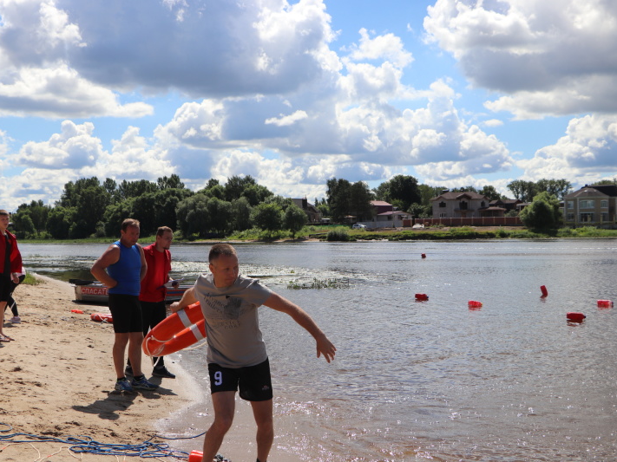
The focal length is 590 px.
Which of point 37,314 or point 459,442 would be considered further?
point 37,314

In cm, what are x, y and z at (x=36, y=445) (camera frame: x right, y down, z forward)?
(-251, 198, 534)

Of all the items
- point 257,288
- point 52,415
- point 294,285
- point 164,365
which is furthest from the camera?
point 294,285

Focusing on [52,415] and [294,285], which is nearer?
[52,415]

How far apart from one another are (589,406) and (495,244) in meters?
66.1

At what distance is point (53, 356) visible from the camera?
9322 mm

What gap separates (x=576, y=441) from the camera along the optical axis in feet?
24.1

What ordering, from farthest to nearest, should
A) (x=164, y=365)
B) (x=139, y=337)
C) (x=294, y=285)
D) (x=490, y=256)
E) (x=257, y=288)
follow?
(x=490, y=256) → (x=294, y=285) → (x=164, y=365) → (x=139, y=337) → (x=257, y=288)

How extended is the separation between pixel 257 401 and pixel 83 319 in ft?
37.5

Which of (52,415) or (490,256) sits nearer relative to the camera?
(52,415)

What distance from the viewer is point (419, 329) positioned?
52.7 feet

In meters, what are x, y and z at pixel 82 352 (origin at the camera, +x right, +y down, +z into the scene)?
(-3.96, 2.12, 10.15)

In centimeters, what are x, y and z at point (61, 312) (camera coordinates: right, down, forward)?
(-674, 223, 1582)

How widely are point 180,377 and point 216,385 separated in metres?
5.41

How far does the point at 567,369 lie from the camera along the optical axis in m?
11.4

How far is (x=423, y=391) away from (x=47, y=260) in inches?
2110

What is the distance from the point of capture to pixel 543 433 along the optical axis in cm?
759

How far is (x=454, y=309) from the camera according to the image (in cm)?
2042

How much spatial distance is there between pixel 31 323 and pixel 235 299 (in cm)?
926

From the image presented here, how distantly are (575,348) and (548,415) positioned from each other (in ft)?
19.4

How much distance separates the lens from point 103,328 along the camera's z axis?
45.4 ft

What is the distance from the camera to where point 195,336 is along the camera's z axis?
634cm

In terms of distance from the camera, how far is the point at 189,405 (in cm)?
803
